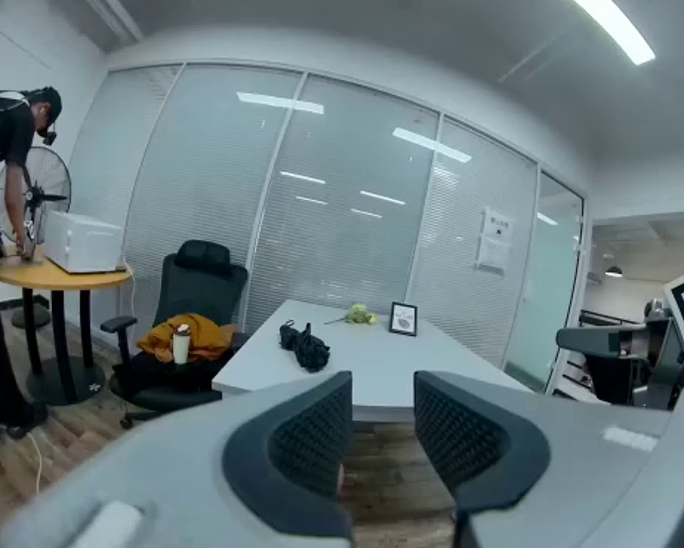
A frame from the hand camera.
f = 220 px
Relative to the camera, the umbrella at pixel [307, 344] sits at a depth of 66.4 cm.
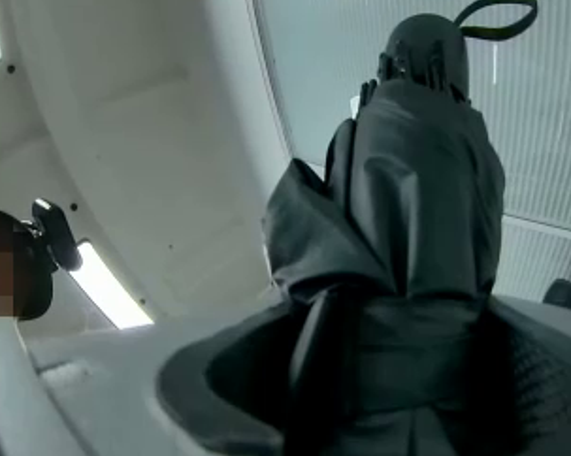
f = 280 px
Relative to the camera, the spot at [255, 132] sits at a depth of 184.6 cm.
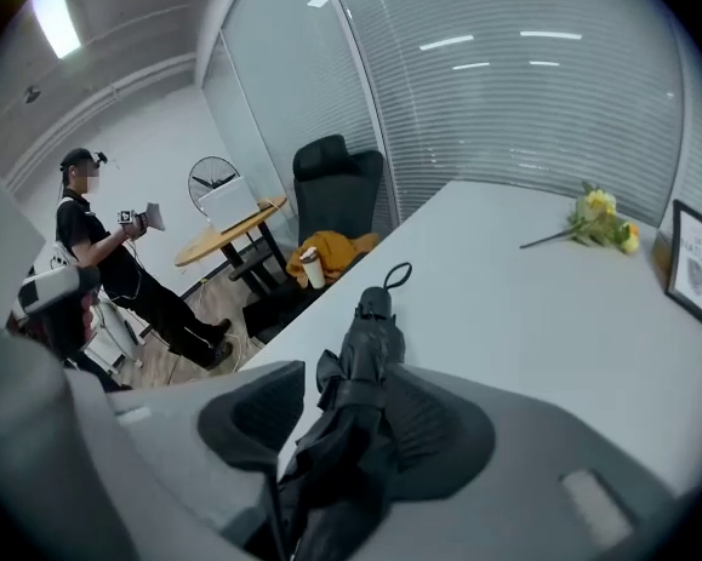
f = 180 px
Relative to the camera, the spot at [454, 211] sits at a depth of 42.1 cm.
